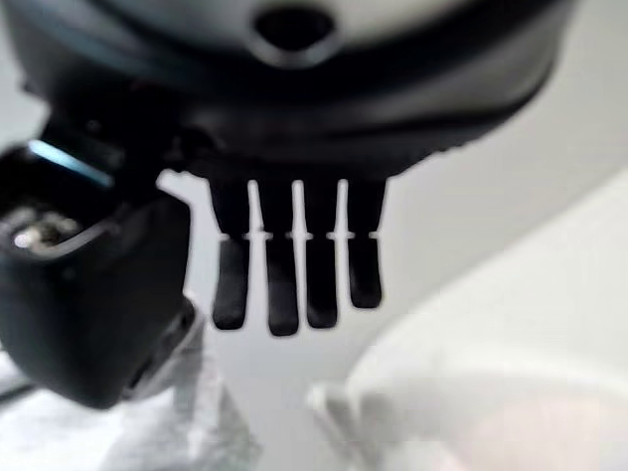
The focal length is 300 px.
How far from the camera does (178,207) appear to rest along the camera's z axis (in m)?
0.076

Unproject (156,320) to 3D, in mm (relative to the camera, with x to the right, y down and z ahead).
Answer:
(-45, 24, 85)

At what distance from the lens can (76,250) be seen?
0.212ft

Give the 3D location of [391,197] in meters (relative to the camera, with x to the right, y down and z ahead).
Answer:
(0.151, -0.075, 0.590)

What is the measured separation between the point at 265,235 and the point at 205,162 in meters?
0.047

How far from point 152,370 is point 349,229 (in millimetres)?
97

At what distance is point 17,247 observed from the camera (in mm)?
63

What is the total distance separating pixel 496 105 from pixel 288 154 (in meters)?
0.042

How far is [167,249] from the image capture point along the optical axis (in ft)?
0.257

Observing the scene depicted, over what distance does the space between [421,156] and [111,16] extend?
0.207 feet

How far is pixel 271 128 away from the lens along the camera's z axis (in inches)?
2.21

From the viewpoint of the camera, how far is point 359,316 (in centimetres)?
53.3

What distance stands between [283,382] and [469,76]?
1.739ft

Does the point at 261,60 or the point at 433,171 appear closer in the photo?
the point at 261,60

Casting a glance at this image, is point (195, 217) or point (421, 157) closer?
point (421, 157)

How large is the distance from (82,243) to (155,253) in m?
0.015

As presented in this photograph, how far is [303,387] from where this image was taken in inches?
19.53

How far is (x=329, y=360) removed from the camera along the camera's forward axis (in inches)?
20.09

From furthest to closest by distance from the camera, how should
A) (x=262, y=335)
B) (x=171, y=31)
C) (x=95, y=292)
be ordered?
(x=262, y=335)
(x=95, y=292)
(x=171, y=31)

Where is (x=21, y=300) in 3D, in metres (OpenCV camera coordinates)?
(-0.067, 0.015, 0.067)

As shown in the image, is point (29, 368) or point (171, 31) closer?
point (171, 31)

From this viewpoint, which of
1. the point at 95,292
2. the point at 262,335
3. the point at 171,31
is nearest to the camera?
the point at 171,31

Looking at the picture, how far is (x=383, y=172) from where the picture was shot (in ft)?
0.280
